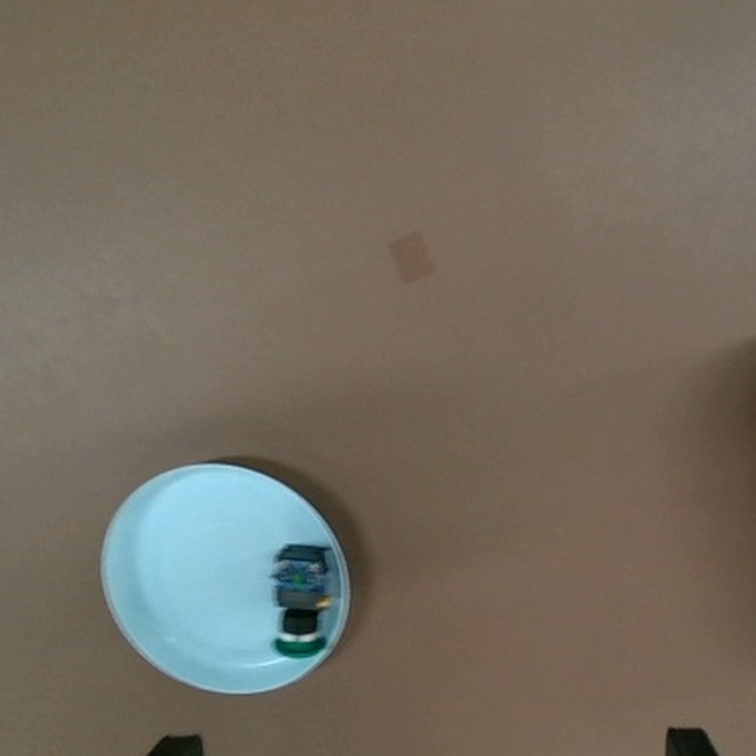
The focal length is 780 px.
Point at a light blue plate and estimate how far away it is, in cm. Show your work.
Location: (195, 540)
Opposite edges: (103, 578), (347, 578)
Span in the image = 347 - 103 = 244 px
Physical span ≈ 18.5 cm
Distance = focal length × physical span / span in the image = 780 × 18.5 / 244 = 59.1 cm
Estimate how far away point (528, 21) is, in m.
0.48
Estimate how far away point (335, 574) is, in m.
0.58
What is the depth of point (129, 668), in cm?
61.9
